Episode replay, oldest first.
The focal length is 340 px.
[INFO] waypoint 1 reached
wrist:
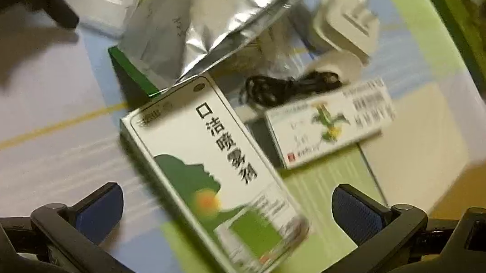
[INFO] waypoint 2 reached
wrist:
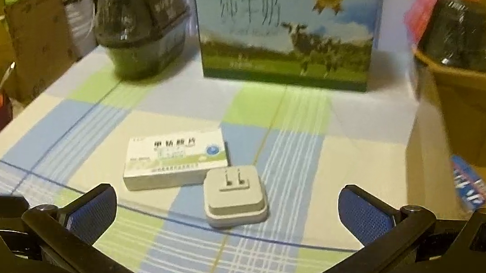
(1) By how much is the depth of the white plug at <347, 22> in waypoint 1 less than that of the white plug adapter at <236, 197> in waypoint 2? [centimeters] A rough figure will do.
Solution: 5cm.
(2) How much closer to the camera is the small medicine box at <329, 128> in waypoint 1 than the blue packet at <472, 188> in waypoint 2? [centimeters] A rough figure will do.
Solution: 5cm.
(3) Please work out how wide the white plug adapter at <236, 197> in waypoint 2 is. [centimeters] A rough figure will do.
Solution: 6cm.
